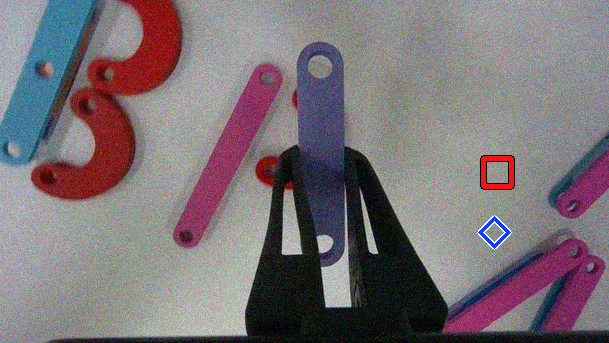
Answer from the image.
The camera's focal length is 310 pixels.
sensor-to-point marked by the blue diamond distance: 8.8 in
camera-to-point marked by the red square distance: 8.5 in
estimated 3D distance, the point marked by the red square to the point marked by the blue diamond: 1.8 in
